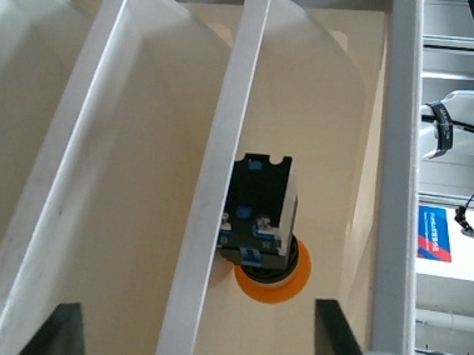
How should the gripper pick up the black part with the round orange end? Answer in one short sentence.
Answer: Grip it by opposite sides of its black blocky body and lift it straight out, clear of the divider walls.
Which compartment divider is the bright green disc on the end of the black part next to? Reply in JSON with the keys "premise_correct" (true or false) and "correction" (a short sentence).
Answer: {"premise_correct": false, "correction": "The disc on the end of the black part is orange, not green."}
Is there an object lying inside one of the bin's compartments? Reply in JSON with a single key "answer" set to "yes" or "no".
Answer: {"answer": "yes"}
Gripper-frame vertical error to the button at [262, 235] in inches? Reply in plain English.
Answer: Offset is 1 in up.
Quick one: is the button at [262, 235] leftward of the tool tip?
Answer: no
How much distance separates the camera from the button at [262, 235] in inches? Reply in plain English.
Answer: Depth: 7 in.
